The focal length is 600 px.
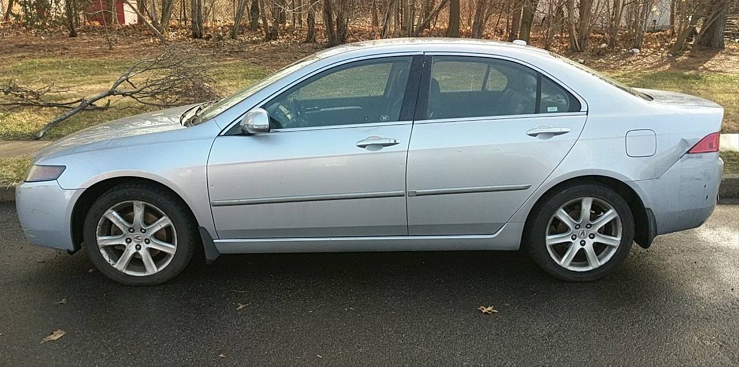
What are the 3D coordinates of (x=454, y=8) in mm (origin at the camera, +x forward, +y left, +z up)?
(15789, -2251, 4625)

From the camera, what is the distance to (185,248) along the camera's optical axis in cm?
392

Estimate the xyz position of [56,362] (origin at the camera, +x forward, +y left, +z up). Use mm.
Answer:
(3156, 1655, -946)

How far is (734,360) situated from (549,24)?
541 inches

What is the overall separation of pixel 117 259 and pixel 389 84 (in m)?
2.16

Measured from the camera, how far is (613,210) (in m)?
3.92

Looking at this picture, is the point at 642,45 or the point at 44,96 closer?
the point at 44,96

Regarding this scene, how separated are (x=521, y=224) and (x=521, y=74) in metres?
0.99

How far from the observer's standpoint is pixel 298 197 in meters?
3.79

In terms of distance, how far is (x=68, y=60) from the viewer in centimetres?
1429

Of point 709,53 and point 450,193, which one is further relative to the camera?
point 709,53

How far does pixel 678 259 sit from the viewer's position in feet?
14.6

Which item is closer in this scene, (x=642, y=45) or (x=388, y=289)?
(x=388, y=289)

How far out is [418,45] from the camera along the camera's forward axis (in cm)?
406

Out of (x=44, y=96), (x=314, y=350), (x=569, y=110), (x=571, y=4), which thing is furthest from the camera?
(x=571, y=4)

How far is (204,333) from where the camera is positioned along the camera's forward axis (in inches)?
135

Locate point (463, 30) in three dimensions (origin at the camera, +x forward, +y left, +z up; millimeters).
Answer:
(17203, -2702, 4390)

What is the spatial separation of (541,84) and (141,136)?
2656 mm

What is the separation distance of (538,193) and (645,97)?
117 cm

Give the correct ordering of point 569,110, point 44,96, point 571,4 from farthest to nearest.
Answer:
point 571,4 > point 44,96 > point 569,110

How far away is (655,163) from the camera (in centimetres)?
383

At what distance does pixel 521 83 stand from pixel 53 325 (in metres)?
3.27

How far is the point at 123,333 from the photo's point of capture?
11.3ft
